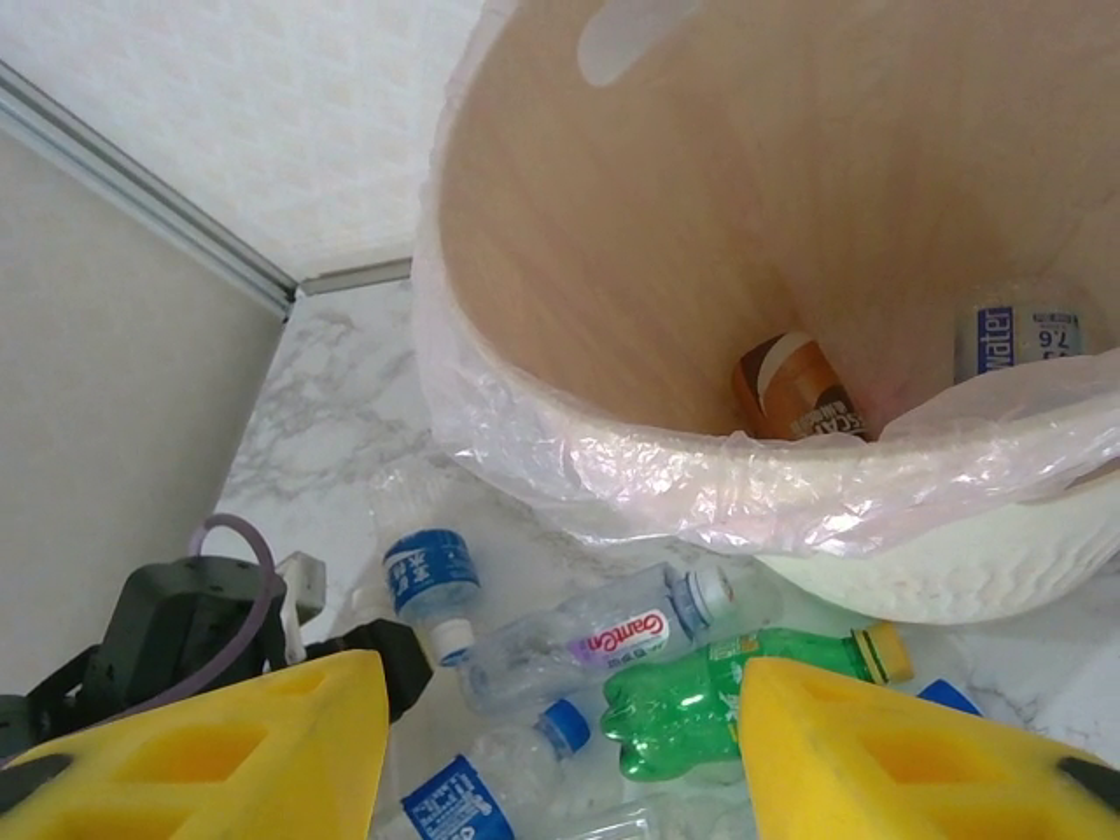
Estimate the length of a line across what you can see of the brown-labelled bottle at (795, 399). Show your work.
Actual span ≈ 5.7 cm
Edges: (750, 424), (837, 377)
Span in the image = √((837 − 750)² + (424 − 377)²) = 99 px
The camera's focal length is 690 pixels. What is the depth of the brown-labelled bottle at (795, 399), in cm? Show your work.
Distance = focal length × actual span ÷ span in the image = 690 × 5.7 ÷ 99 = 39.7 cm
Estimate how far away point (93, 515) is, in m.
0.694
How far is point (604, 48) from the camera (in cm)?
28.5
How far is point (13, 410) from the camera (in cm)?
63.8
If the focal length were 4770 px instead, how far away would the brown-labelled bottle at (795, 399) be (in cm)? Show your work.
Distance = focal length × actual span ÷ span in the image = 4770 × 5.7 ÷ 99 = 274.6 cm
